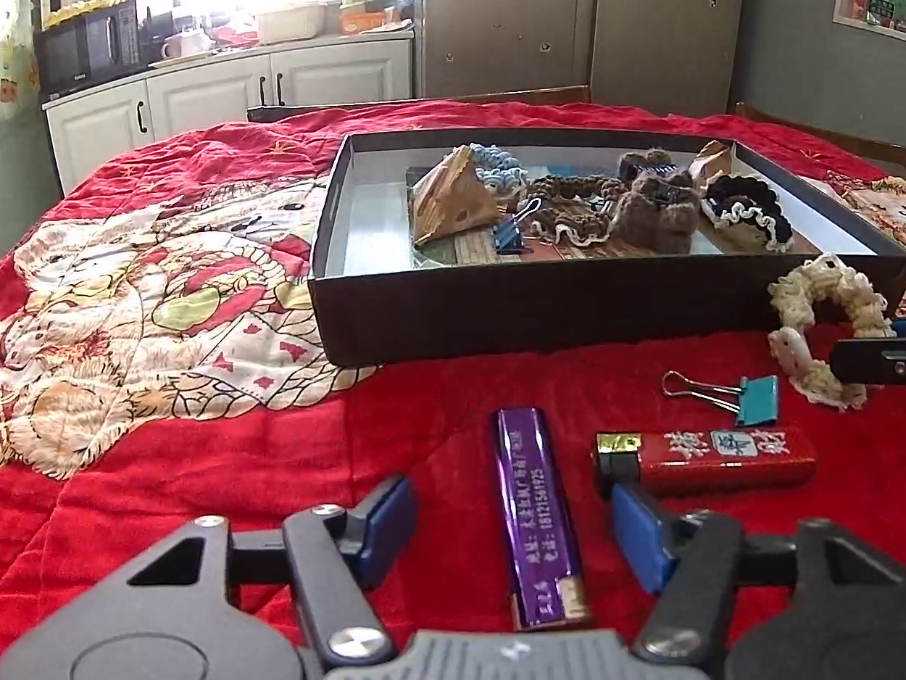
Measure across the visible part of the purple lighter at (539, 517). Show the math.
Physical size: about 1.9 cm
Edge pixels: (504, 523), (568, 513)
Size in pixels = sqrt((568 - 504)^2 + (523 - 513)^2) = 65 px
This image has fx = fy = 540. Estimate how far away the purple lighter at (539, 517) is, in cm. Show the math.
Depth = focal length * physical size / size in pixels = 540 * 1.9 / 65 = 15.8 cm
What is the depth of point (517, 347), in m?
0.23
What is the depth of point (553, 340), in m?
0.23
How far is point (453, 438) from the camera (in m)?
0.19
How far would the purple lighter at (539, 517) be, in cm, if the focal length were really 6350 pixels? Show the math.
Depth = focal length * physical size / size in pixels = 6350 * 1.9 / 65 = 185.6 cm
